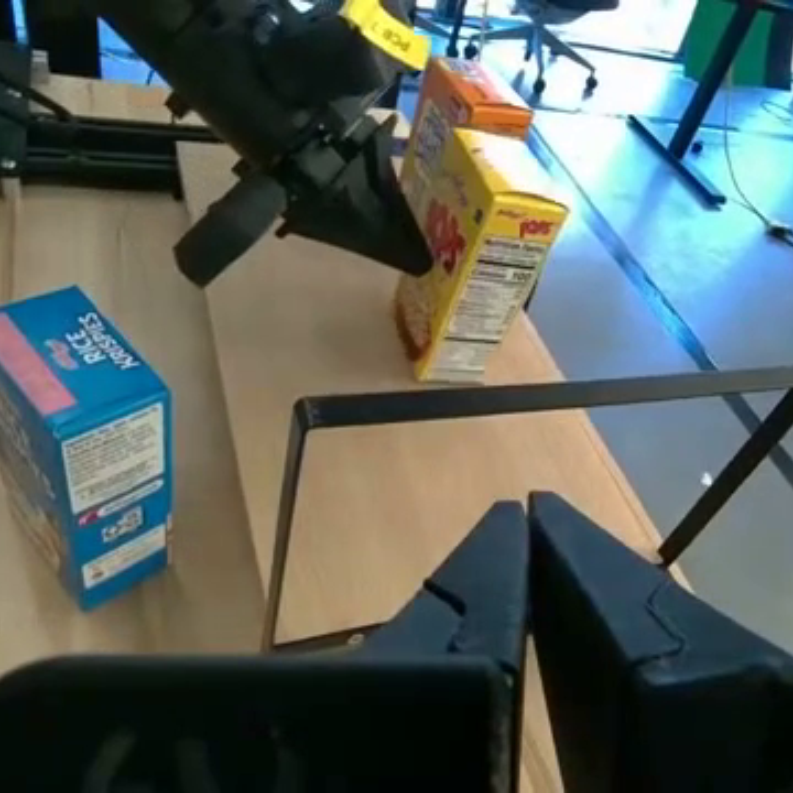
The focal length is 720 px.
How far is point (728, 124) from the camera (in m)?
3.718
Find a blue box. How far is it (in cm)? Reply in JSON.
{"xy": [75, 395], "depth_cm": 24.7}
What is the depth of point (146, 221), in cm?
52.5
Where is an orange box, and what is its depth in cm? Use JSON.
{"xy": [472, 100], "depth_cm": 41.1}
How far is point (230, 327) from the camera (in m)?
0.405
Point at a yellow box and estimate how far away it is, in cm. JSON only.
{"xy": [490, 216], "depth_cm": 33.9}
